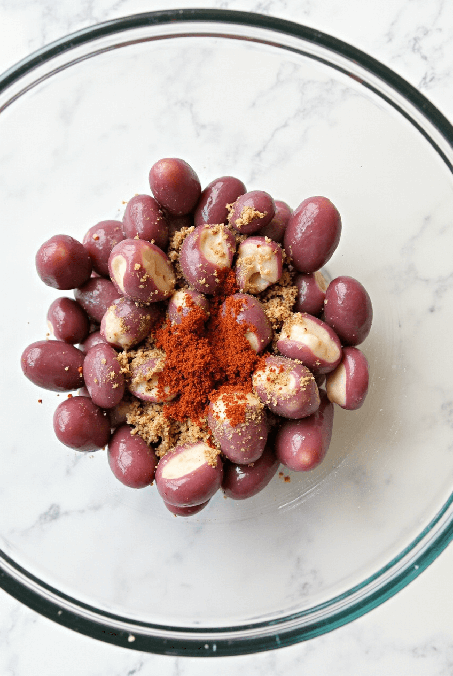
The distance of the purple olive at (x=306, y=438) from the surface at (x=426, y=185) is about 125 mm.
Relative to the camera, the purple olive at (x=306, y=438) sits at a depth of 272 mm.
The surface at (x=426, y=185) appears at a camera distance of 316 mm.
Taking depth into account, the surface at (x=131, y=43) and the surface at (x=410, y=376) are 186 mm apart.
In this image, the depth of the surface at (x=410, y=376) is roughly 317 mm.
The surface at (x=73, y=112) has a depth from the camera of 320 mm.
